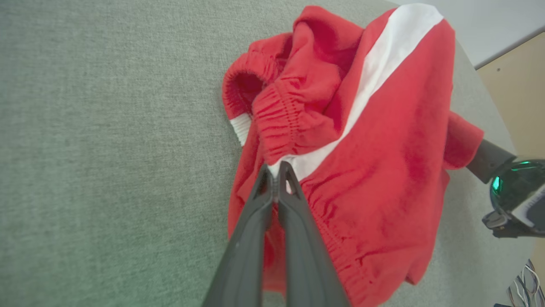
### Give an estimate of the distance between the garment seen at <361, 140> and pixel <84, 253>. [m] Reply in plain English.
Just about 0.163 m.

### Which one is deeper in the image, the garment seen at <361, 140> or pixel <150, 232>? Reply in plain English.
Looks like the garment seen at <361, 140>.

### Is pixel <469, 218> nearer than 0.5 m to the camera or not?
yes

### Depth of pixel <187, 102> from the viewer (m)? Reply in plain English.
Its depth is about 0.126 m.

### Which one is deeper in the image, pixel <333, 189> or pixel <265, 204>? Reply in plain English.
Farther: pixel <333, 189>

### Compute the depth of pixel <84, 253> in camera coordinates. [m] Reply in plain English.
Pixel <84, 253> sits about 0.087 m away.

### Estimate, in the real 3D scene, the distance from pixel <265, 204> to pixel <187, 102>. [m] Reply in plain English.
That's roughly 0.086 m.

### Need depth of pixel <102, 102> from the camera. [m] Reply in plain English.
About 0.106 m from the camera.

